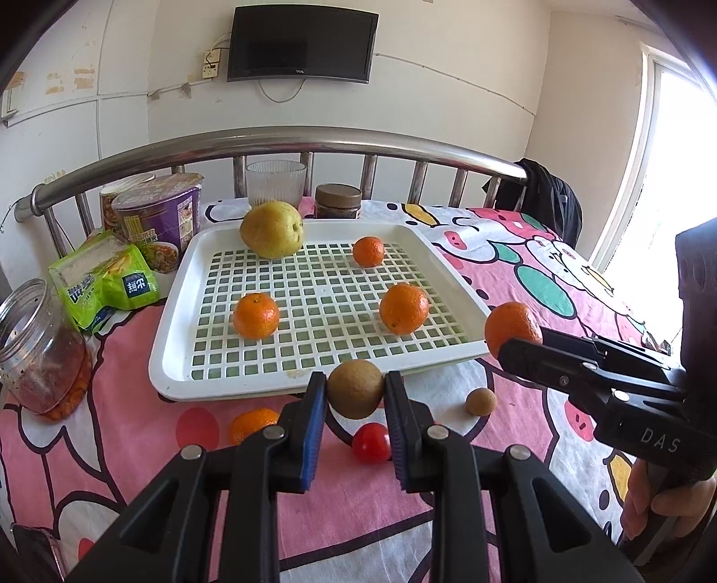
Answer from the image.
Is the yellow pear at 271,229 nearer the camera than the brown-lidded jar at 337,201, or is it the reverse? yellow pear
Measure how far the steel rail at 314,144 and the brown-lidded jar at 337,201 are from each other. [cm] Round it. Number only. 22
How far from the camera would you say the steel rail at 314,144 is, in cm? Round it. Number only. 48
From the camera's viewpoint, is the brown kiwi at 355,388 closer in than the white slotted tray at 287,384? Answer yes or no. yes
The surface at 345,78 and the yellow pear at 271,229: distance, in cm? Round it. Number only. 137
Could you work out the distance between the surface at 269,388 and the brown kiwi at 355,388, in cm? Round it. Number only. 9
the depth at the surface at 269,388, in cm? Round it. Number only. 17
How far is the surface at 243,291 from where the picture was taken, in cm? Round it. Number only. 28
